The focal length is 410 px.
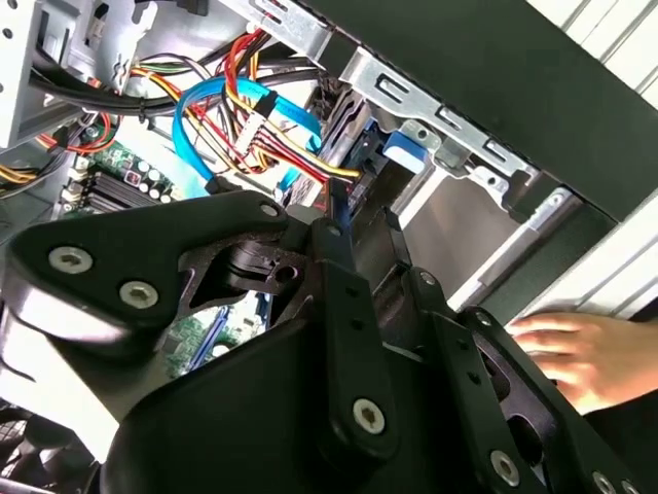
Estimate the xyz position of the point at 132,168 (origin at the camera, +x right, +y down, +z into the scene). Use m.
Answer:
(-0.152, -0.060, 0.315)

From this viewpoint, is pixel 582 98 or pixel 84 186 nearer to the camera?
pixel 582 98

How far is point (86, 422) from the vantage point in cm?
6.7

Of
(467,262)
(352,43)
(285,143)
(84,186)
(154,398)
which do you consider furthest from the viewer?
(84,186)

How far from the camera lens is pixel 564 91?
0.134 meters

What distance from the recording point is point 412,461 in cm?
7.0

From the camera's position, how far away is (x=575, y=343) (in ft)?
1.258

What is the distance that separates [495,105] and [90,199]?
30.8cm

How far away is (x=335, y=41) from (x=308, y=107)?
155 millimetres

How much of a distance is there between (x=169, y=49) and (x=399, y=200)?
213mm

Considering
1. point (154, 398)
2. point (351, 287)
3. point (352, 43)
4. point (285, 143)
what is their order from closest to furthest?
point (154, 398) < point (351, 287) < point (352, 43) < point (285, 143)

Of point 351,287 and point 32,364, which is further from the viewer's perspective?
point 351,287

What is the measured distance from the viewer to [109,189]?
1.046 feet

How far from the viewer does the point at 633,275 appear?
0.382m

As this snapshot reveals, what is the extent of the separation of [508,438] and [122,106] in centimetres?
26.2

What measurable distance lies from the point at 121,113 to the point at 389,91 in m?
0.186

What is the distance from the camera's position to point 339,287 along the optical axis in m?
0.093

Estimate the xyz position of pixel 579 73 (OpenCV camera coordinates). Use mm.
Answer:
(82, -56, 131)

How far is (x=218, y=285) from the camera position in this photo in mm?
111

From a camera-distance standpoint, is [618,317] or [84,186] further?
[618,317]

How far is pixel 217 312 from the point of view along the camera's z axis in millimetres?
390

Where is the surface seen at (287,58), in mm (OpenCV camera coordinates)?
(-22, -103, 224)
